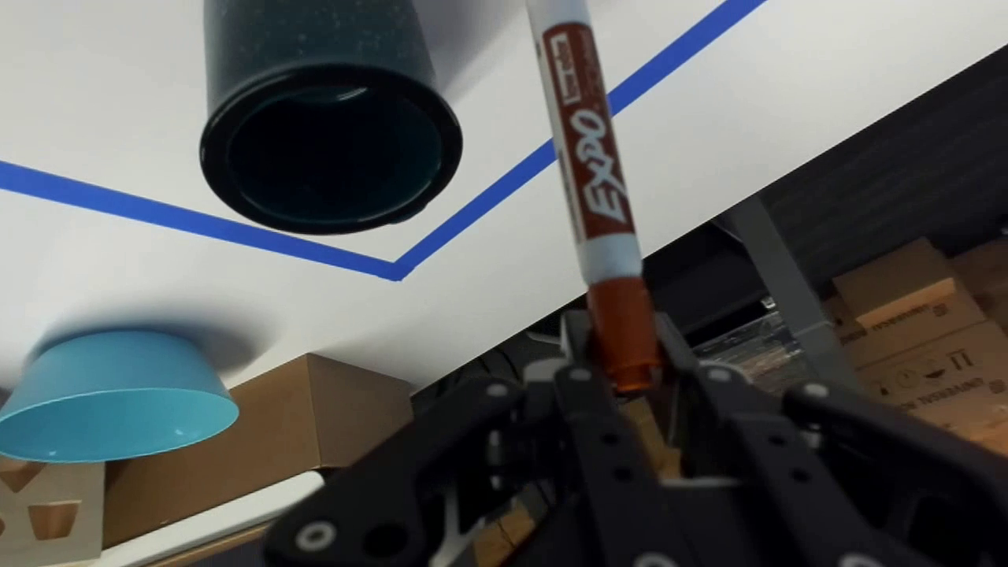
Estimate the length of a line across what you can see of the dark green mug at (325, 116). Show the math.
True size ~ 8.8 cm
Edge pixels: (209, 116), (454, 116)
Apparent size = 454 - 209 = 245 px
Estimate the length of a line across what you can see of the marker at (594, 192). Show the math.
True size ~ 1.6 cm
Edge pixels: (567, 198), (625, 187)
Apparent size = sqrt((625 - 567)**2 + (198 - 187)**2) = 59 px
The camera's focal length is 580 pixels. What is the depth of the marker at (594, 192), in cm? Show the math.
Distance from the camera = focal length * true size / apparent size = 580 * 1.6 / 59 = 15.7 cm
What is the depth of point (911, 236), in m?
3.002
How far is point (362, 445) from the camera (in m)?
0.623
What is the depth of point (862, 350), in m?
3.257
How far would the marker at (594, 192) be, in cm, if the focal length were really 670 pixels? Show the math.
Distance from the camera = focal length * true size / apparent size = 670 * 1.6 / 59 = 18.2 cm
